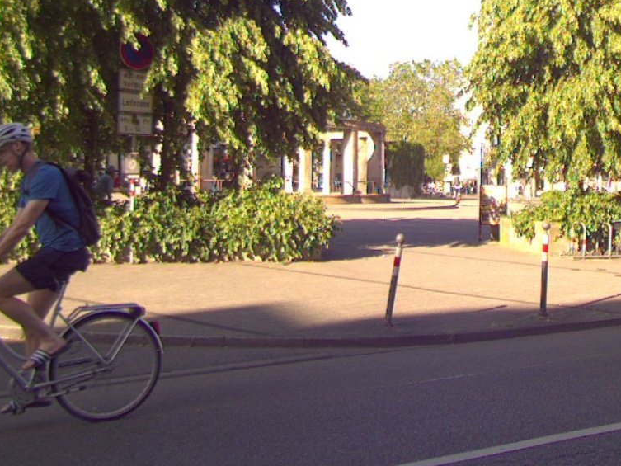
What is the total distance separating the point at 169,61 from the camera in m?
13.4

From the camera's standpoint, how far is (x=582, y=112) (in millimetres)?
16915

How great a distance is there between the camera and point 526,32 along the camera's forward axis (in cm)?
1529

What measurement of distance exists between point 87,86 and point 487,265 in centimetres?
697

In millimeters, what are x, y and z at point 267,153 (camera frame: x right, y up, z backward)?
(-712, 1342, -14373)

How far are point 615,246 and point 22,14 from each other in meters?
11.0

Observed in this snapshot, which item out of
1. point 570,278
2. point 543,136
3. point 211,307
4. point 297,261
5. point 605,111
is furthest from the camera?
point 543,136

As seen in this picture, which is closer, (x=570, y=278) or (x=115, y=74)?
(x=570, y=278)

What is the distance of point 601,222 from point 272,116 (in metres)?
6.70

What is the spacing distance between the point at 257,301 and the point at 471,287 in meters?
3.09

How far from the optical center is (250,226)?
14206 mm

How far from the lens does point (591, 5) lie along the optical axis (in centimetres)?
1541

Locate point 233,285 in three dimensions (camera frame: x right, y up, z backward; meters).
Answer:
(-0.97, -0.66, -11.10)

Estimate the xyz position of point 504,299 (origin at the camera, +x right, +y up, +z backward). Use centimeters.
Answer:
(243, -81, -1003)

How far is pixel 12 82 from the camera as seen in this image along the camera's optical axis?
13.5 meters

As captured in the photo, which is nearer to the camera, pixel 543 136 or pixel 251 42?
pixel 251 42

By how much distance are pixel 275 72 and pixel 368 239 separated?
4.53 meters

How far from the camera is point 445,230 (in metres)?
19.7

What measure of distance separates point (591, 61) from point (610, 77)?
54cm

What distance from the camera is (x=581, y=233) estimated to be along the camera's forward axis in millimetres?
14778

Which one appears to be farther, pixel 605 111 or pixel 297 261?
pixel 605 111

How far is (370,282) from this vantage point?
11.5 meters

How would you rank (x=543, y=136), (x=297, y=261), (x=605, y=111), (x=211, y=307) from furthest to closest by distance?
(x=543, y=136)
(x=605, y=111)
(x=297, y=261)
(x=211, y=307)
